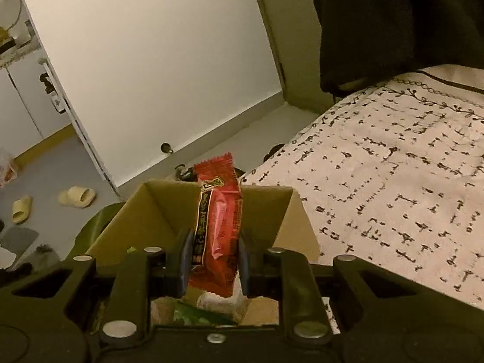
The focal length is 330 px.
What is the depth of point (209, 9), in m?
1.283
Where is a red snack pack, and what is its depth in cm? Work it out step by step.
Pixel: (218, 224)
Endpoints: (197, 223), (240, 225)
Size in the image = √((240 − 197)² + (225 − 223)²) = 43 px
True size ≈ 1.8 cm
Depth = focal length × true size / size in the image = 330 × 1.8 / 43 = 13.8 cm
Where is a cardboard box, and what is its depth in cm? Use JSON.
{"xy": [162, 207], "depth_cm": 31.5}
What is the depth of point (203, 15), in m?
1.278
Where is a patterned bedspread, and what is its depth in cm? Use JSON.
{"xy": [429, 175], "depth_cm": 28.8}
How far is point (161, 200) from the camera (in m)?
0.310
